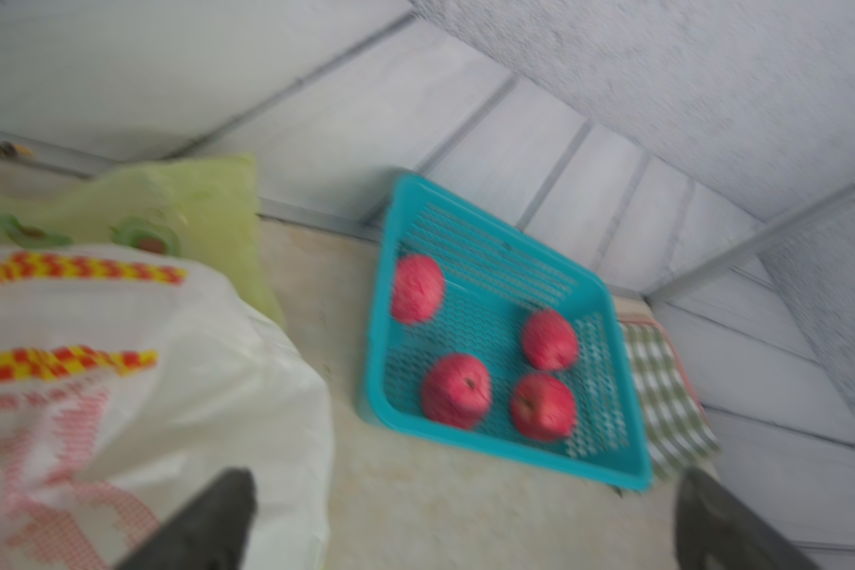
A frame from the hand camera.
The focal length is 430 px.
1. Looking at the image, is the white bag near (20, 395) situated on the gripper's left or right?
left
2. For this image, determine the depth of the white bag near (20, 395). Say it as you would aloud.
two hundred nine millimetres
